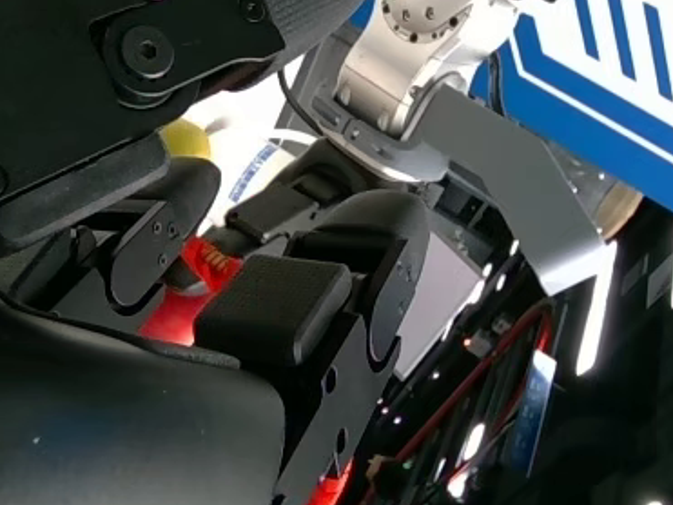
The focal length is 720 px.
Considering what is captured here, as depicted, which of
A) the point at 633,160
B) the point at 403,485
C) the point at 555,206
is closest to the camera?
the point at 555,206

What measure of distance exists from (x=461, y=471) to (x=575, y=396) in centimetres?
89.5

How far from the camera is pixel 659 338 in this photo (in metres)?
4.178

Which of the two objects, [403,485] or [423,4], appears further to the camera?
[403,485]

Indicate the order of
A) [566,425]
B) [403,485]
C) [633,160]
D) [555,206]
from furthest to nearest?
[403,485], [566,425], [633,160], [555,206]

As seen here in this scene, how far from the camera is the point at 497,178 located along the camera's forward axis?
333mm

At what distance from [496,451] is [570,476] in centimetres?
68.3

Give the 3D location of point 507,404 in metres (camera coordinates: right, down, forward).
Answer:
(1.126, 1.001, 4.938)

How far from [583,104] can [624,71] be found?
9.0 centimetres

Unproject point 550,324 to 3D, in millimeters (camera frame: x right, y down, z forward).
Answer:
(1441, 477, 5008)

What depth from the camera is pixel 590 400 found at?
172.01 inches

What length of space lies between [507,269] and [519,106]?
4.710m

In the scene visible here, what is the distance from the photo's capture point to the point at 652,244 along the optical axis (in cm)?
477.9

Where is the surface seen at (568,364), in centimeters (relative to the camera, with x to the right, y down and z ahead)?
(147.9, 70.7, 475.9)

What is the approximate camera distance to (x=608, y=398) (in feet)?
13.916

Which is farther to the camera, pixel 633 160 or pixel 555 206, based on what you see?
pixel 633 160

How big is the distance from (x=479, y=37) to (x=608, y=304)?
478.2cm

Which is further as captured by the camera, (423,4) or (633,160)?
(633,160)

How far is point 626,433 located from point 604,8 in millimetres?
3300

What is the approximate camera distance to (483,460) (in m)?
4.770

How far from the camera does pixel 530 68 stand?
1256 millimetres

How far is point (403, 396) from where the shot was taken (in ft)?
18.760

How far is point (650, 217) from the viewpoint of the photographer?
16.242ft
